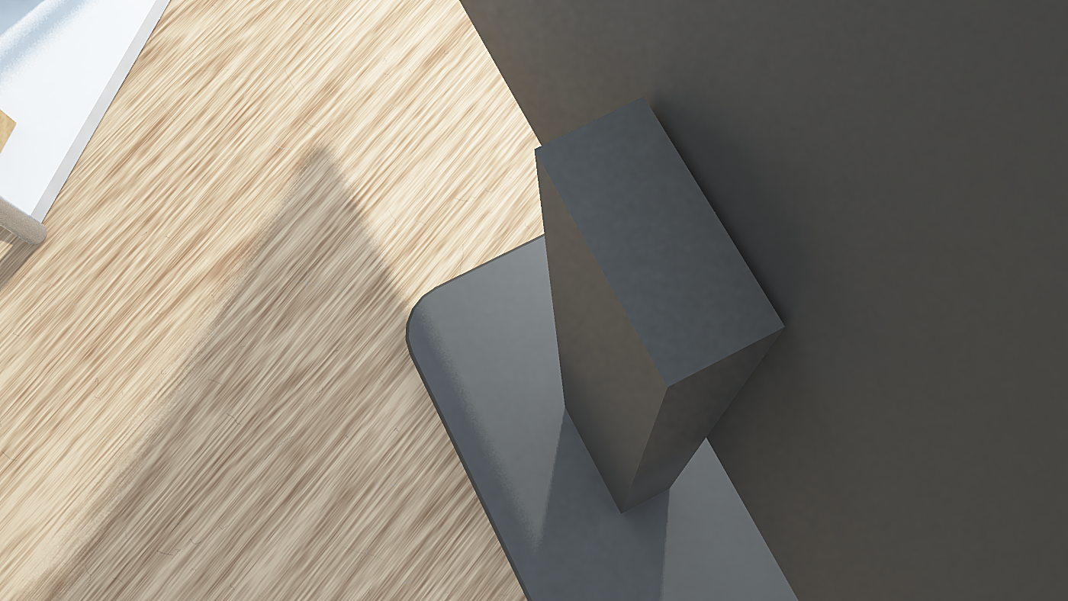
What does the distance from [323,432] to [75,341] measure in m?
0.14

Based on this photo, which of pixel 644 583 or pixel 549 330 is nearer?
pixel 644 583

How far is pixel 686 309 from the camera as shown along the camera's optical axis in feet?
0.60

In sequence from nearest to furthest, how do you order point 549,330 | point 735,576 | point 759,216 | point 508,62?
1. point 759,216
2. point 508,62
3. point 735,576
4. point 549,330

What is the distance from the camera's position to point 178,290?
491 millimetres

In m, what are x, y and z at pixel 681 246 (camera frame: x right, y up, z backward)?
(0.029, 0.010, -0.188)

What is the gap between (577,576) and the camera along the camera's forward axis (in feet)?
1.41

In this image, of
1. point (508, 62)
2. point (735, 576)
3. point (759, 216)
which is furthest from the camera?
point (735, 576)

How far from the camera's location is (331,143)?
0.51 meters

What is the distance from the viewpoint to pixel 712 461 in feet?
1.45

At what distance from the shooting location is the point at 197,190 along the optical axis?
0.51 metres

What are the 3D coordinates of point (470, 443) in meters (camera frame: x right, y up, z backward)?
(-0.030, -0.066, -0.450)

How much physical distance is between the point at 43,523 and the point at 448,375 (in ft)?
0.67

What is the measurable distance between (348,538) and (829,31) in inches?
15.01

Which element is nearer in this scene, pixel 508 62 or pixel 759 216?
pixel 759 216

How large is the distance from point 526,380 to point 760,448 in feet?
0.71

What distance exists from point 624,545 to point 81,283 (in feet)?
0.99

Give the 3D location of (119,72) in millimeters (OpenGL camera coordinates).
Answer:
(-223, 123, -522)

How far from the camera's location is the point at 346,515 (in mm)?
453

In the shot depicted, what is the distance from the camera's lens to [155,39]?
53.6cm

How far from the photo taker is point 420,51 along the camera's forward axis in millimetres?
525

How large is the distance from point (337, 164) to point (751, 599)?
0.29m

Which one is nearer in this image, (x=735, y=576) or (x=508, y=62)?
(x=508, y=62)
